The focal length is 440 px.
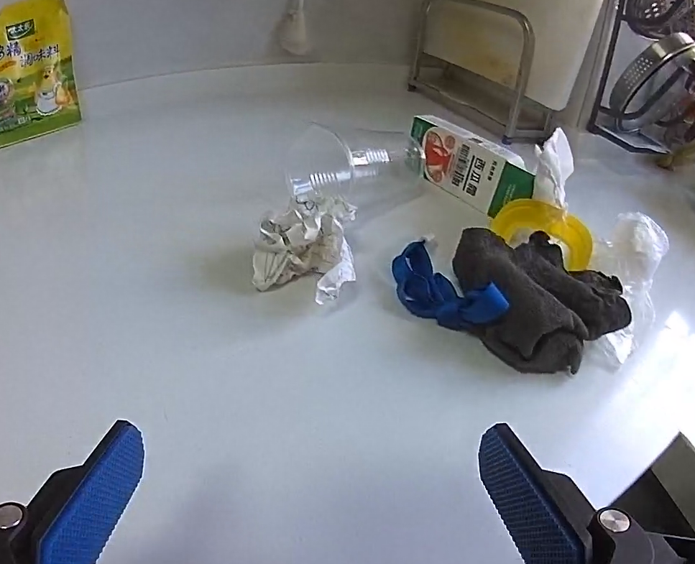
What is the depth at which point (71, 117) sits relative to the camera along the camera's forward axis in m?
0.432

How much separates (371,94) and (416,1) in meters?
0.172

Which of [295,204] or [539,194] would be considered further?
[539,194]

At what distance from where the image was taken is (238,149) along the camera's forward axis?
0.398 metres

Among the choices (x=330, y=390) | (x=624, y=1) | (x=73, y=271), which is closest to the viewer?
(x=330, y=390)

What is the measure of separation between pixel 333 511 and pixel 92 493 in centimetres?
10.2

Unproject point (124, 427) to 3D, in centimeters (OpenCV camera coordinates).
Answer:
(-5.7, 3.7, 9.8)

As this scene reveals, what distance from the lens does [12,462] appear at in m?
0.139

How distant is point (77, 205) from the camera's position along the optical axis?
0.299 m

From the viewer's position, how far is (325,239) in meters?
0.232

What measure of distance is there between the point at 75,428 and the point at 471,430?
0.180 meters

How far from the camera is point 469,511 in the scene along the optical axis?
0.158 metres

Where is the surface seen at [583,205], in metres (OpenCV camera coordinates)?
(0.247, -0.082, 0.407)

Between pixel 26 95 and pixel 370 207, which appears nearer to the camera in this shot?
pixel 370 207

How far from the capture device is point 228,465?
16.1 centimetres

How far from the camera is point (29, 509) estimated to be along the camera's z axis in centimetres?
6.1

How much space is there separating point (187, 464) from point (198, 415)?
0.081 ft

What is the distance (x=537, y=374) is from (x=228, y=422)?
161 millimetres

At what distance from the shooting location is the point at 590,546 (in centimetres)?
6.2

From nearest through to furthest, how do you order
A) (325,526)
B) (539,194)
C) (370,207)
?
1. (325,526)
2. (539,194)
3. (370,207)

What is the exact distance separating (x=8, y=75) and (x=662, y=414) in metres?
0.677

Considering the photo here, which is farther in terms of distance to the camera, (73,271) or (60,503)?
(73,271)

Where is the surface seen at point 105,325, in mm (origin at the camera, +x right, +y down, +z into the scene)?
(-129, 22, 209)
